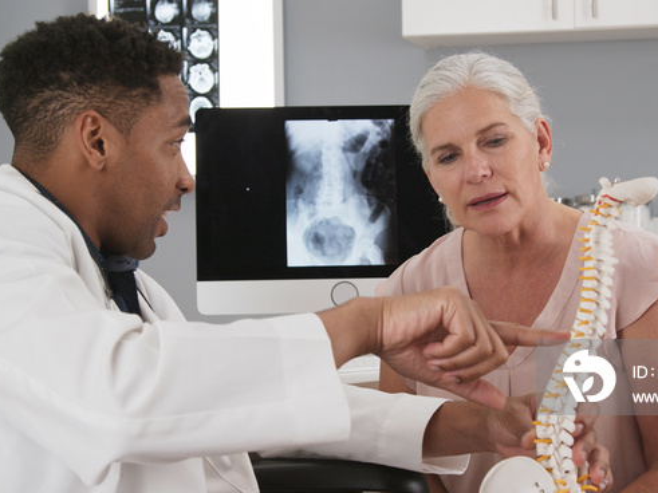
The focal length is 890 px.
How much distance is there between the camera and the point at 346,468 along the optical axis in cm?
119

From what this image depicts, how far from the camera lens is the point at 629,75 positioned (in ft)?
11.3

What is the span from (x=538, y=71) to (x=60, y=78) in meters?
2.70

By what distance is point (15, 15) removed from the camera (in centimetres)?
366

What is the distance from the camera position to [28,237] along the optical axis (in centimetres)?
84

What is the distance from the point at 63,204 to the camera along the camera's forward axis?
107 centimetres

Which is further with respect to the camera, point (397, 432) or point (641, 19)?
point (641, 19)

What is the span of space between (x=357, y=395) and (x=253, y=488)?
0.22 metres

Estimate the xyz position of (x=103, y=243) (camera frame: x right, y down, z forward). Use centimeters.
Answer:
(-29, 0, 115)

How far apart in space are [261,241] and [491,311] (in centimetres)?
77

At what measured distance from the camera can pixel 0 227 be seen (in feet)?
2.73

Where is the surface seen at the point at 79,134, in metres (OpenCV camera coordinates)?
(-0.30, -0.13, 1.06)

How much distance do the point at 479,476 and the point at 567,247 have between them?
393 millimetres

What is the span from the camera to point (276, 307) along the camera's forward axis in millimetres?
2072

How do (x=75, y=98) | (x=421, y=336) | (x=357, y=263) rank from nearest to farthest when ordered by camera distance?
(x=421, y=336)
(x=75, y=98)
(x=357, y=263)

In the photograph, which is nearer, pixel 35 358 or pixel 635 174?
pixel 35 358

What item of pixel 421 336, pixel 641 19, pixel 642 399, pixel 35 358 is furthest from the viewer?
pixel 641 19

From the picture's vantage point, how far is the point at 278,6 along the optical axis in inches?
140

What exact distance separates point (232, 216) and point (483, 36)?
1.53 m

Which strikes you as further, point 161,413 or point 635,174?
point 635,174

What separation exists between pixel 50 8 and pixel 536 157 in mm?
2763

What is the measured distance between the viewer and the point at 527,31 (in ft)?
10.1

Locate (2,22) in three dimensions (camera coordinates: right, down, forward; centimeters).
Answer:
(-134, -92, 365)
